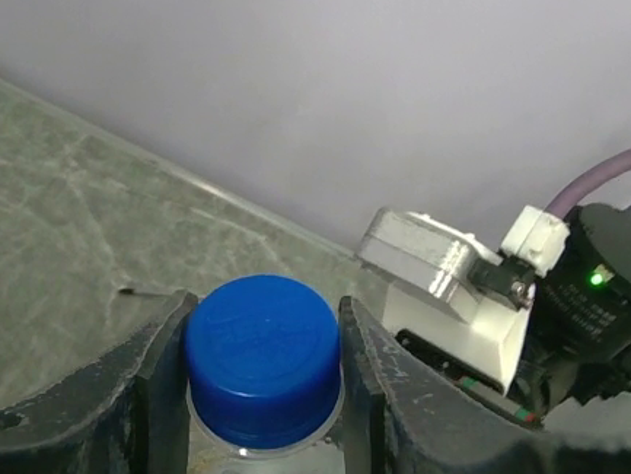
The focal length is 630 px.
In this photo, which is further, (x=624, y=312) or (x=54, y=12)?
(x=54, y=12)

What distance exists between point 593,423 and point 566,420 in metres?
0.043

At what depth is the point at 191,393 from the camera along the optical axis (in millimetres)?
121

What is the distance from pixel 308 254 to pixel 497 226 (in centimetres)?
24.1

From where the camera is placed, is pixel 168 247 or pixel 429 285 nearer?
pixel 429 285

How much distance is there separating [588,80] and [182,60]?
1.529ft

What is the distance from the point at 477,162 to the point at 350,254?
0.202 m

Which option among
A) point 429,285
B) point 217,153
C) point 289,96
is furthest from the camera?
point 217,153

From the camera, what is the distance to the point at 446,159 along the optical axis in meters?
0.758

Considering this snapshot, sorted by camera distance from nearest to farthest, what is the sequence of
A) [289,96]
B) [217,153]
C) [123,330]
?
[123,330] → [289,96] → [217,153]

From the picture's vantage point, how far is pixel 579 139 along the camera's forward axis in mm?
695

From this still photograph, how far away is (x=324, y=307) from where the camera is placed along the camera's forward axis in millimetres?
126

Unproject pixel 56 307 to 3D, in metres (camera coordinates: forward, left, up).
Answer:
(0.634, 0.265, -0.071)

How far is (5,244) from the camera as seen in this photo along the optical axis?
664 millimetres

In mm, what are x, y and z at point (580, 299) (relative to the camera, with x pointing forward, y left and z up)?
(277, -115, -27)

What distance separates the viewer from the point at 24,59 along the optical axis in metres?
0.845

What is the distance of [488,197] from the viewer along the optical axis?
77.5 centimetres

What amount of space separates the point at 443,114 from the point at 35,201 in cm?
47.9

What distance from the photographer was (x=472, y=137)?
730 mm

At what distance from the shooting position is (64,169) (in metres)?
0.764

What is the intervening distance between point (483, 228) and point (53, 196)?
528 mm

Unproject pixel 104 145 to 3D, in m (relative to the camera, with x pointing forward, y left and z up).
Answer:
(0.815, 0.277, 0.120)

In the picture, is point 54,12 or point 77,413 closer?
point 77,413
